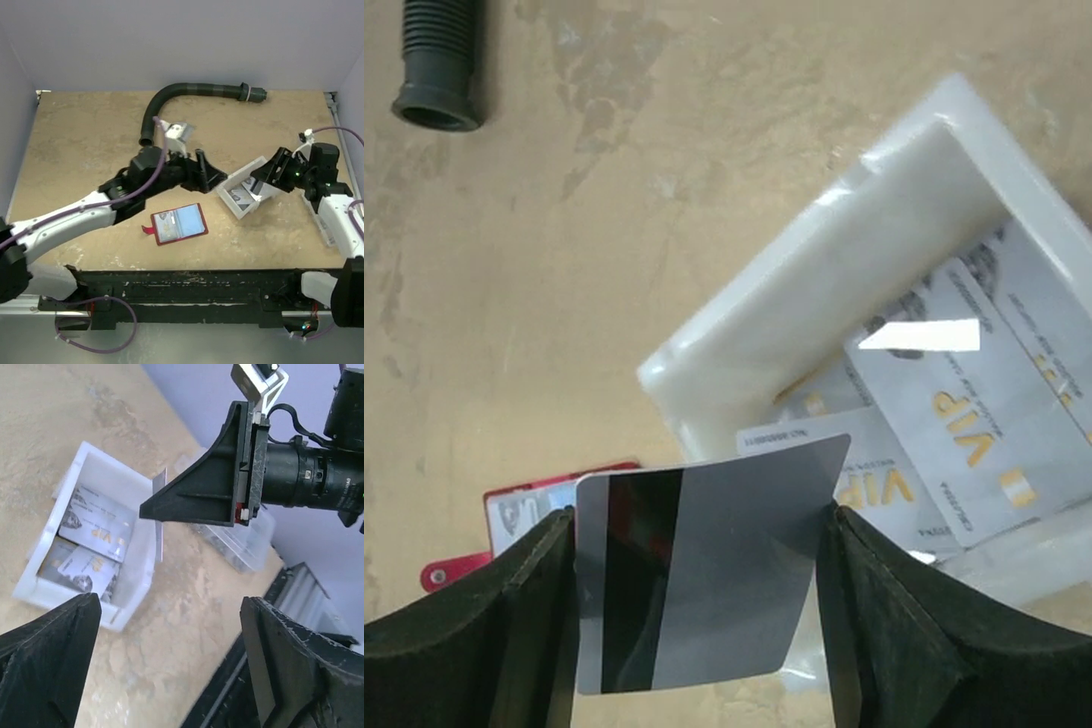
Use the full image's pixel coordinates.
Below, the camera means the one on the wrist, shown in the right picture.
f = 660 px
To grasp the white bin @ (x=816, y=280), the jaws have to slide right.
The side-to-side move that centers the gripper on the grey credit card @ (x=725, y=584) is 0.004 m to the right.
